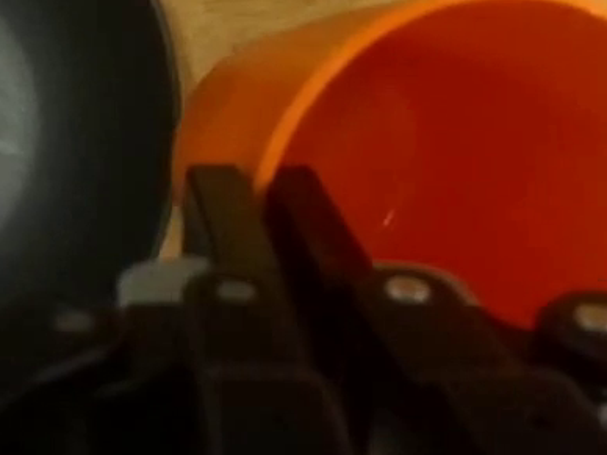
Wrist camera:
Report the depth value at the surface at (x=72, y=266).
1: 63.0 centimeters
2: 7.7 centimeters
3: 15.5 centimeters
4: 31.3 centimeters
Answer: 4
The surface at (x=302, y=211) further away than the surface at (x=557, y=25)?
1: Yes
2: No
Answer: 2
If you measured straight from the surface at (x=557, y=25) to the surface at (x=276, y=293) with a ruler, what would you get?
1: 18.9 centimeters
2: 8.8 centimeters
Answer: 2
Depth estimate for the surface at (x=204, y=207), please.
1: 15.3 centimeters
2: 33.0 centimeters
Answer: 1
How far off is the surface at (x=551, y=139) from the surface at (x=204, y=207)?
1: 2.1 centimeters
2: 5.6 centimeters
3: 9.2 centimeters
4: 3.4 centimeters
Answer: 3
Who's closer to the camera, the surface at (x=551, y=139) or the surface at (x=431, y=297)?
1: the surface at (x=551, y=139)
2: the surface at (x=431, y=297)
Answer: 2
